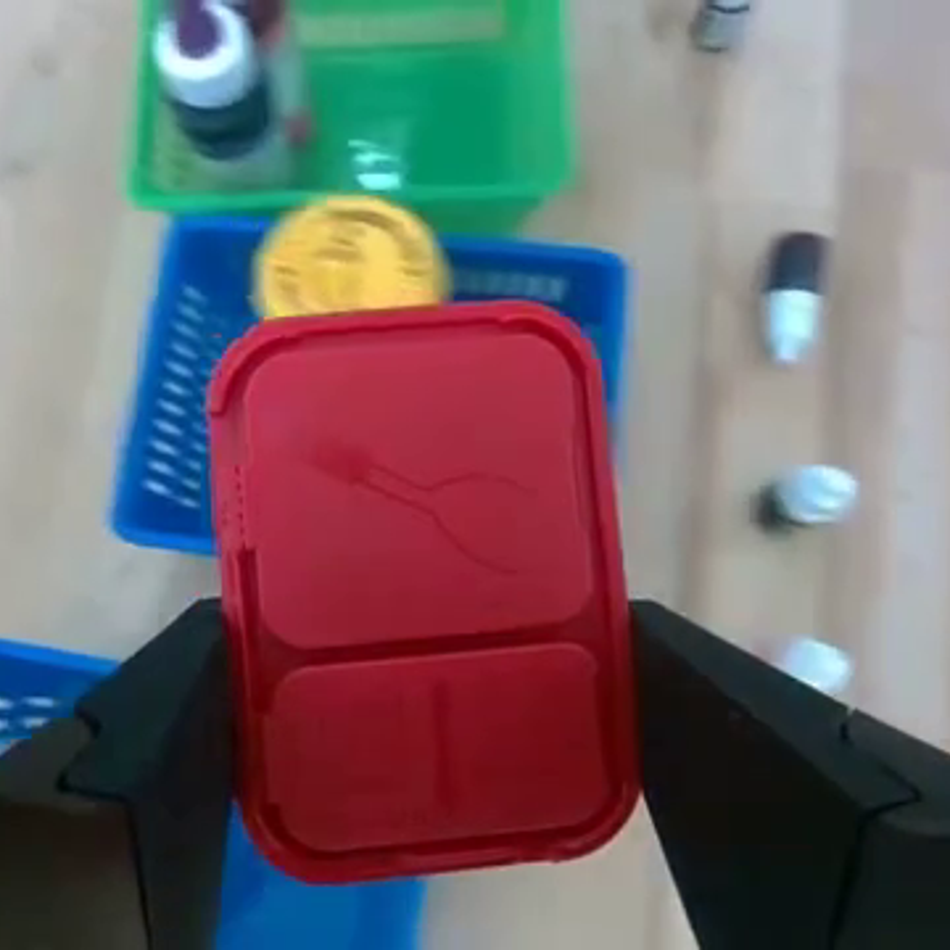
Kindly provide the distance between the red can at (423, 581) and the yellow-lidded jar at (349, 259). Answer in inches. No need to be exact. Number only. Answer: 6
Tell me how wide the red can is. Answer in inches. No need to be exact. Number only. Answer: 2
What is the distance between the camera and the yellow-lidded jar in inches? No need to be exact. Number only. Answer: 9
